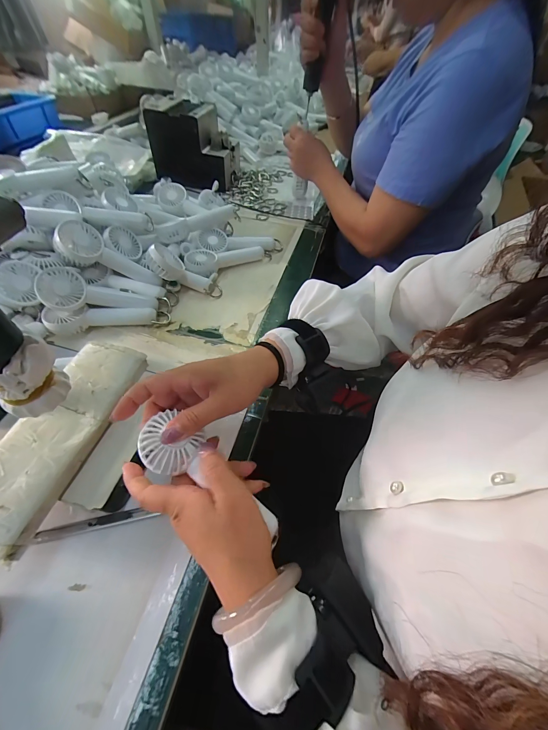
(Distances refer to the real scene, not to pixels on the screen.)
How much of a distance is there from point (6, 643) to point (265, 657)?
0.219 meters

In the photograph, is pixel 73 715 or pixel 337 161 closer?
pixel 73 715

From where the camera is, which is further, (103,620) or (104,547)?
(104,547)

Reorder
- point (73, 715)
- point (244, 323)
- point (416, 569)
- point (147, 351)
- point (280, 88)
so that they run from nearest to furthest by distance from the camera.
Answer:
1. point (416, 569)
2. point (73, 715)
3. point (147, 351)
4. point (244, 323)
5. point (280, 88)

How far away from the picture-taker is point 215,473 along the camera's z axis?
22.1cm

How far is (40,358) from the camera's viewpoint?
218 millimetres

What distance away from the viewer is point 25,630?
23.5 cm

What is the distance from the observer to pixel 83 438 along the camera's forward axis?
283 millimetres

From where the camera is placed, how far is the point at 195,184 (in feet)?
2.388

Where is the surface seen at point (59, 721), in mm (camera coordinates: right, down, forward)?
(-153, 254, 205)

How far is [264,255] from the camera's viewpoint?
0.557 meters

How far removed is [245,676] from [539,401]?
238 millimetres

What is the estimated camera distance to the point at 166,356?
406 millimetres

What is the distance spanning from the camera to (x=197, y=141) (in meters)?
0.647

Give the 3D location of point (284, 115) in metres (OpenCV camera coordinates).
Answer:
(0.035, -0.849, 0.978)

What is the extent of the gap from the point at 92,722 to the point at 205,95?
4.057ft

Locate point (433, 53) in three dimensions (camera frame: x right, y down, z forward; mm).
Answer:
(249, -487, 451)

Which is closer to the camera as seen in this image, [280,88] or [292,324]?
[292,324]

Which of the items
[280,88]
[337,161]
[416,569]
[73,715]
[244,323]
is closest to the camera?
[416,569]

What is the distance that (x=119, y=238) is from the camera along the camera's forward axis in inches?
18.16

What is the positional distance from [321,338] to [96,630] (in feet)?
1.071

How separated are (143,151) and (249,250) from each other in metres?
0.504

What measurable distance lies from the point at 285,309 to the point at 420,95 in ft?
1.236
